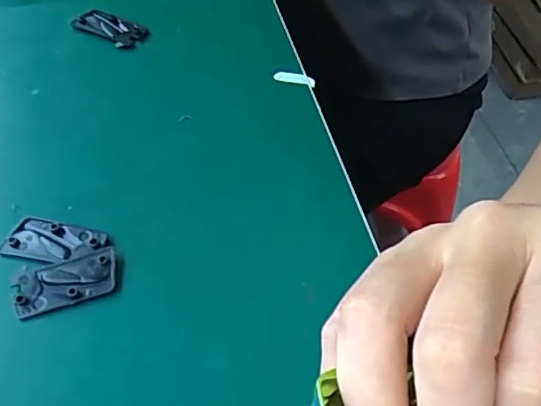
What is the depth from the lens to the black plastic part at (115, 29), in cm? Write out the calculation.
Opposite edges: (76, 17), (143, 42)
Physical size parallel to the image plane ≈ 3.5 cm
Size in the image = √((143 - 76)² + (42 - 17)²) = 72 px
Focal length ≈ 570 px
Depth = focal length × physical size / size in the image = 570 × 3.5 / 72 = 27.7 cm
